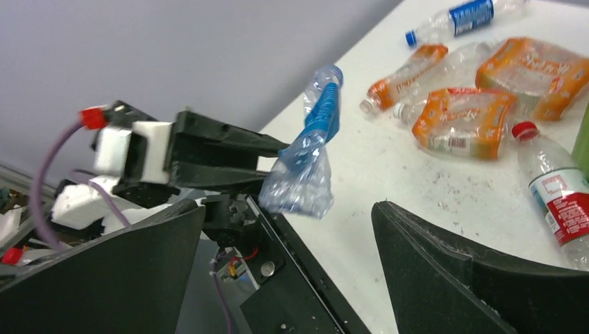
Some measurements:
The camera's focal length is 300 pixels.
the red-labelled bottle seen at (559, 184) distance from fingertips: 427 mm
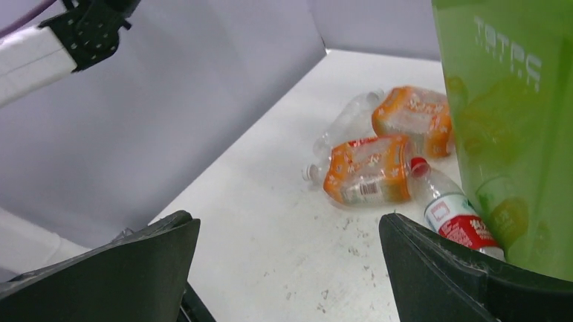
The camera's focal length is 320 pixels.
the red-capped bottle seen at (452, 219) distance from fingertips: 329 mm
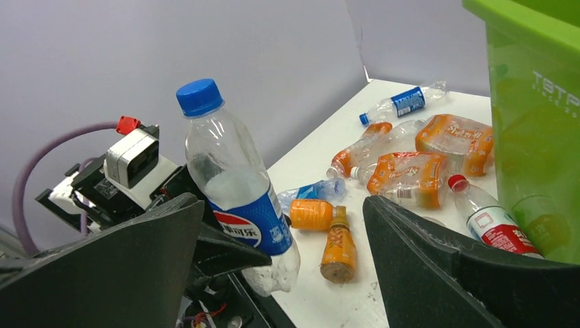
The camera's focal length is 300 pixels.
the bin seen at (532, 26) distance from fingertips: 252 mm
